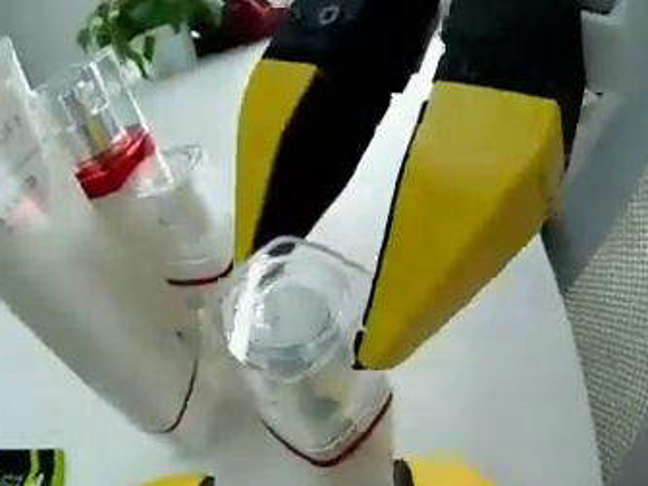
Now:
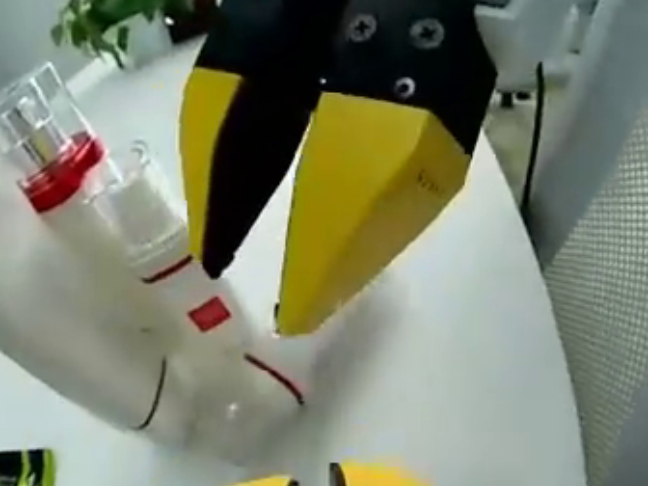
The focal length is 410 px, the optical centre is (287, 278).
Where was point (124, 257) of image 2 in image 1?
[166, 257]
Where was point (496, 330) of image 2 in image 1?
[519, 349]
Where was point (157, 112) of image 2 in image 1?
[181, 124]
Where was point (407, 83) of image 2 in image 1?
moved
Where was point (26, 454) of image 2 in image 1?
[35, 453]
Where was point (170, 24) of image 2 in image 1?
[196, 37]
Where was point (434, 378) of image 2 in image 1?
[461, 392]
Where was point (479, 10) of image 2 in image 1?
moved
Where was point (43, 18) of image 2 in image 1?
[70, 21]
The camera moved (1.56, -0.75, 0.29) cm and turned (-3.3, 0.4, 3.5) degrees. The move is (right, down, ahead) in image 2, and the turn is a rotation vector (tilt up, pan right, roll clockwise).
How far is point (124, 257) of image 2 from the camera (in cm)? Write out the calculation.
Same point in image 1: (166, 257)
Lens distortion: too large to triangulate
Estimated depth: about 13.8 cm
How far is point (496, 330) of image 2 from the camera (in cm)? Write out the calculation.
Same point in image 1: (519, 349)
Lens distortion: too large to triangulate
Estimated depth: about 17.9 cm
